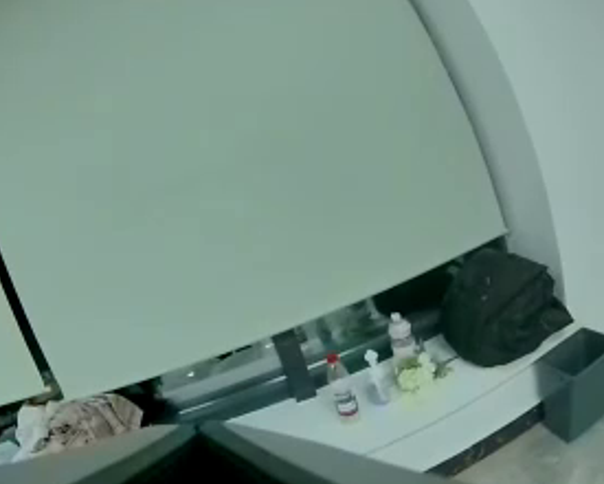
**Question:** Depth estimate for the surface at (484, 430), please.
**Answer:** Roughly 103.7 cm from the viewpoint.

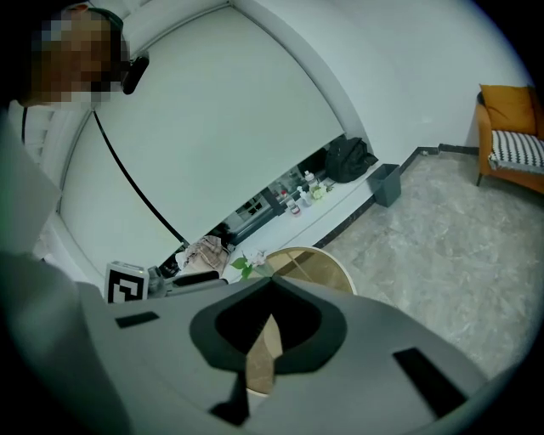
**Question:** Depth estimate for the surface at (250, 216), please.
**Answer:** Roughly 134.5 cm from the viewpoint.

